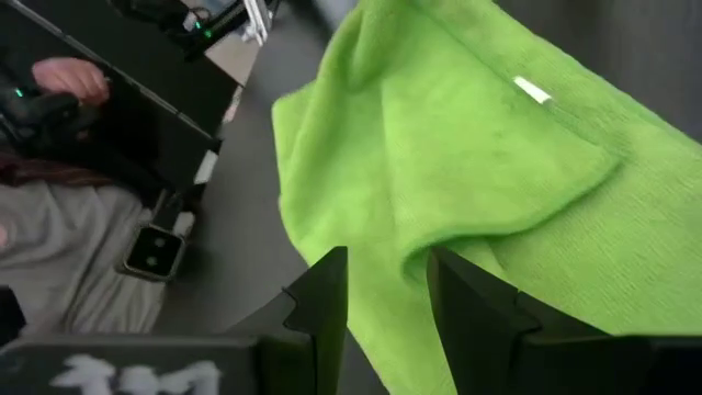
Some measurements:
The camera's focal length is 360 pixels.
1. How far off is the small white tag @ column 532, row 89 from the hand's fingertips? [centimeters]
12.7 centimetres.
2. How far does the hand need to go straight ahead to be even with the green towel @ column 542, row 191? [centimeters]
4.9 centimetres.
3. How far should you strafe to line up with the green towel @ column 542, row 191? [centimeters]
7.2 centimetres to the right.
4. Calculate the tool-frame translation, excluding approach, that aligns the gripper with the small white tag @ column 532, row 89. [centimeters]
7.9 centimetres to the right, 4.5 centimetres up.
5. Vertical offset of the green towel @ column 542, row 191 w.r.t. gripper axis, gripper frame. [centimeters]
0.5 centimetres up.
